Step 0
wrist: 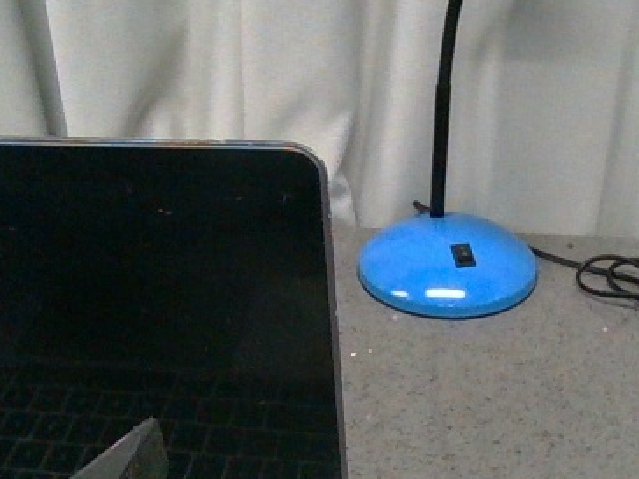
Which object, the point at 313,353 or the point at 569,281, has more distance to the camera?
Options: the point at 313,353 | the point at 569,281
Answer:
the point at 569,281
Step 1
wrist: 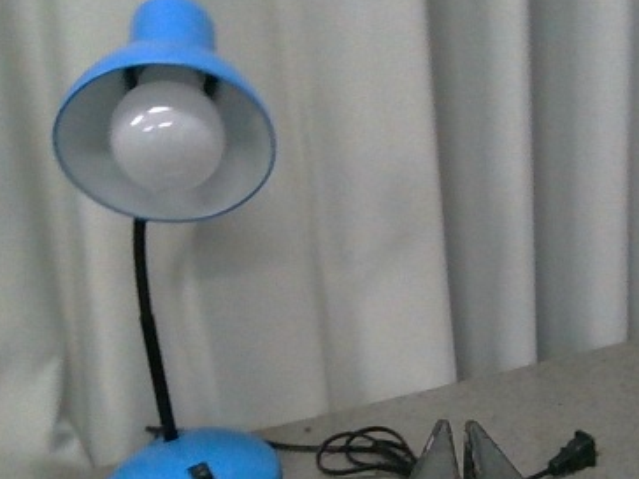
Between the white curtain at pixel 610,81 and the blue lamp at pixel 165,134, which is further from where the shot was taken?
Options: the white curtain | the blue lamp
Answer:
the white curtain
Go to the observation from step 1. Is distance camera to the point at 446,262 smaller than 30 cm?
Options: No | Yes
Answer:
No
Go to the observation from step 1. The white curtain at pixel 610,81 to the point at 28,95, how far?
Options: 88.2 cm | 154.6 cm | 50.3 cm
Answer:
50.3 cm
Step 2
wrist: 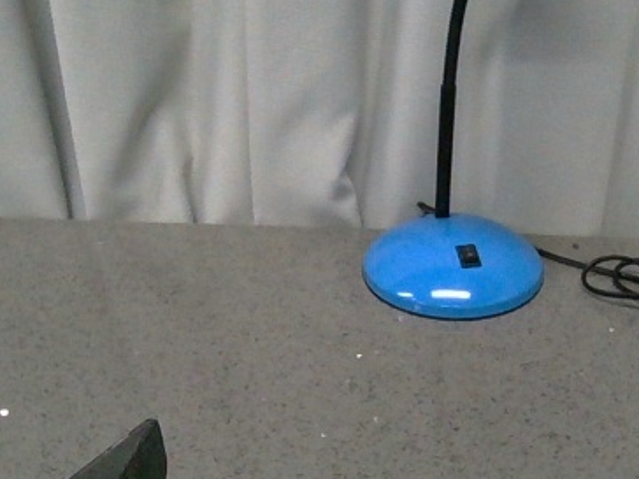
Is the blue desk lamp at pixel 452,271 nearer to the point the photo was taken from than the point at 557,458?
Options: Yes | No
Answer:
No
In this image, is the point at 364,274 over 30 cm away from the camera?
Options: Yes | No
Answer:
Yes
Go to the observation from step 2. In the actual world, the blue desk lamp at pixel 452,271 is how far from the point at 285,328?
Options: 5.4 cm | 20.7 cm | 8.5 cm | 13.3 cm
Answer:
13.3 cm
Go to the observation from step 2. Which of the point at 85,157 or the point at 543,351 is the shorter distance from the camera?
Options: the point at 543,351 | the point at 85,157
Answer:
the point at 543,351
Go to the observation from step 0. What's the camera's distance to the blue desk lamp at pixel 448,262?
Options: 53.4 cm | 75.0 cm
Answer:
53.4 cm
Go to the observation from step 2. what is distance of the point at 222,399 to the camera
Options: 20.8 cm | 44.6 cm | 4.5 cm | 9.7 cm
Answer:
44.6 cm
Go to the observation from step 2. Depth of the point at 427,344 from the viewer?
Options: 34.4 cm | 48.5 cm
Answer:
48.5 cm
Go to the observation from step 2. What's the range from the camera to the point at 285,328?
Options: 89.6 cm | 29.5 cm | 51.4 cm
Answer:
51.4 cm
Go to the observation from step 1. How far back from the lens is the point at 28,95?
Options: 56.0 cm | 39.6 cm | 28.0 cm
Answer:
56.0 cm
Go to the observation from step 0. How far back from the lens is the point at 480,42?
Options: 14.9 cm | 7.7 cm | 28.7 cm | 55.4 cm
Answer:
55.4 cm
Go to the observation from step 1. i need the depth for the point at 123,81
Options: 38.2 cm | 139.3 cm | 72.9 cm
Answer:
38.2 cm
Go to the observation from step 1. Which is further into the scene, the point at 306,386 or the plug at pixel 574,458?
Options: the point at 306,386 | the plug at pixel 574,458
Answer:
the point at 306,386
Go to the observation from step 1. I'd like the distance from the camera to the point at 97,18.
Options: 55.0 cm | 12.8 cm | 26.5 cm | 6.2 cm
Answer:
55.0 cm
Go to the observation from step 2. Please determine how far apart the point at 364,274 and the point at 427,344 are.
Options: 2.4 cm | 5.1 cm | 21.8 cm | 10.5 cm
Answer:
10.5 cm
